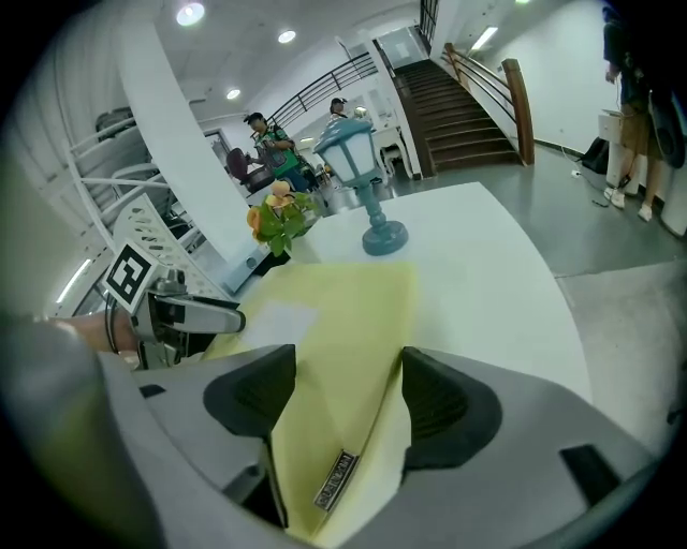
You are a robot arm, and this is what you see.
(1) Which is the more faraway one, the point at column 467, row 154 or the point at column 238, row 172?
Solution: the point at column 467, row 154
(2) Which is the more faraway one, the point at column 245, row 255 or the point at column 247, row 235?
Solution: the point at column 247, row 235
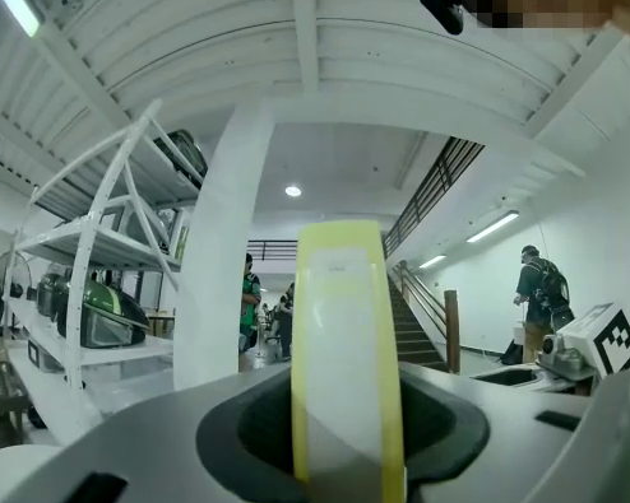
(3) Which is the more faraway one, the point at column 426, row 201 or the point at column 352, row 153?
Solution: the point at column 352, row 153
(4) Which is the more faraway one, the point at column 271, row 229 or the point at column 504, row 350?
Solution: the point at column 271, row 229
